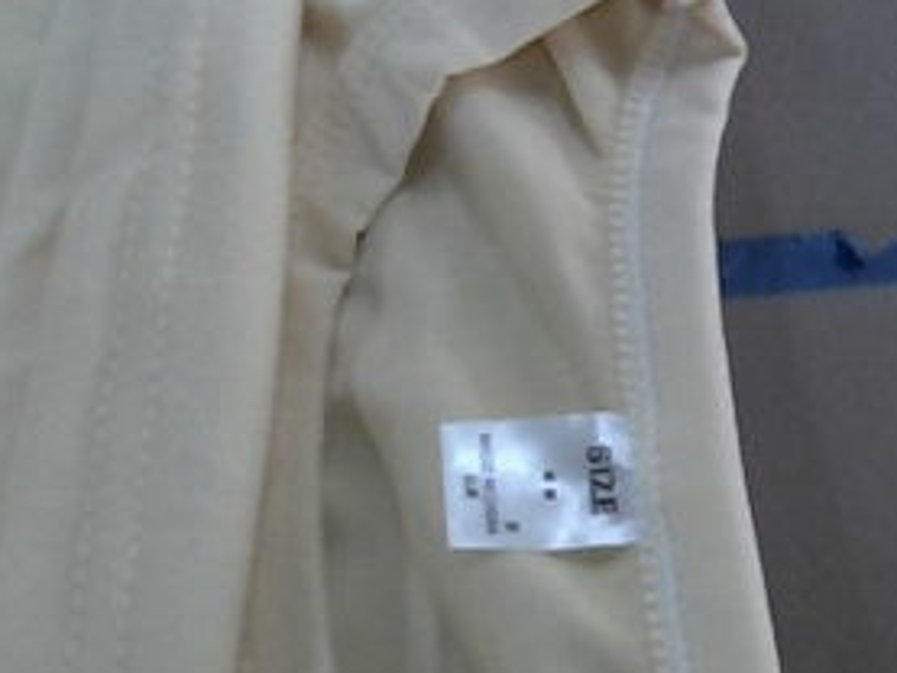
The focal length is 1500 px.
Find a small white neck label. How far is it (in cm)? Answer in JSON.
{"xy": [535, 483], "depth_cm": 21.2}
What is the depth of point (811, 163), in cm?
23.7
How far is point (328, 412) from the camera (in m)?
0.23
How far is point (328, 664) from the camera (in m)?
0.21
